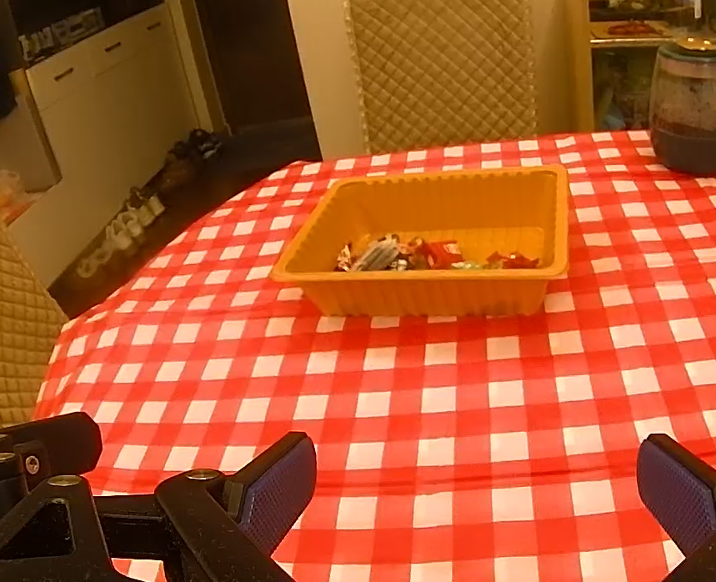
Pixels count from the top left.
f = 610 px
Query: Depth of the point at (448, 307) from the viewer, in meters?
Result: about 0.575 m
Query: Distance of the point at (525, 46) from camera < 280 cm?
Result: yes
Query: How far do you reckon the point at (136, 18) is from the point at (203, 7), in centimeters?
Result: about 52.4 cm
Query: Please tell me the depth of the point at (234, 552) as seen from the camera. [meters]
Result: about 0.074 m
